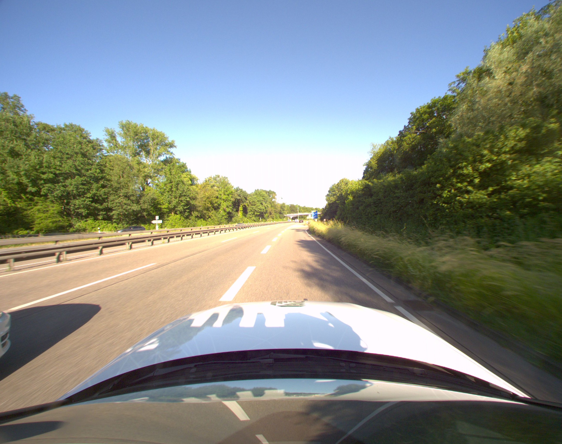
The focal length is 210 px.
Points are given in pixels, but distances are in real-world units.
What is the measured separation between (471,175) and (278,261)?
8.55 m

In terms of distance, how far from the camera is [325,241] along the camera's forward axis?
15.3 meters

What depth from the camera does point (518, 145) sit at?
762 cm

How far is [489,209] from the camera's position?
8.00m

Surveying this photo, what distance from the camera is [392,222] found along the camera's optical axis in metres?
14.0

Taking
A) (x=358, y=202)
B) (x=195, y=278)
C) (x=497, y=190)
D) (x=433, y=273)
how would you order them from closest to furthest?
(x=433, y=273) < (x=195, y=278) < (x=497, y=190) < (x=358, y=202)

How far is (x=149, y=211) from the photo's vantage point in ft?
180

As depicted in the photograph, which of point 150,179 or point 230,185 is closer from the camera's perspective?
point 150,179

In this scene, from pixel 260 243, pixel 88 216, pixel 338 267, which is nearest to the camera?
pixel 338 267

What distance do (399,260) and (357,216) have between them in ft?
50.0

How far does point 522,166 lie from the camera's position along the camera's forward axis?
6.79 m

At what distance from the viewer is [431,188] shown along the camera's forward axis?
10.1m

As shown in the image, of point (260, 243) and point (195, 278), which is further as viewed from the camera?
point (260, 243)

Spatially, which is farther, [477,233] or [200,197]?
[200,197]

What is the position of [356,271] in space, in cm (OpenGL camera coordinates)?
(211, -149, -623)

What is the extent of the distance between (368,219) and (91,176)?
5384 centimetres

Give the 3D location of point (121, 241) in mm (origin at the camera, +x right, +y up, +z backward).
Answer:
(-9299, -1155, -11994)

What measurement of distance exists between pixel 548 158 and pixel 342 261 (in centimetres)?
819

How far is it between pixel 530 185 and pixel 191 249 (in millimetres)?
14289

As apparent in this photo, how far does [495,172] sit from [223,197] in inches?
3004

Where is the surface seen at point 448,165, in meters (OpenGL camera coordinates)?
(7.27, 2.42, -9.37)

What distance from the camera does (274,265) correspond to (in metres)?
7.20

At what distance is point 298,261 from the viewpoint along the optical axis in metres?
7.75
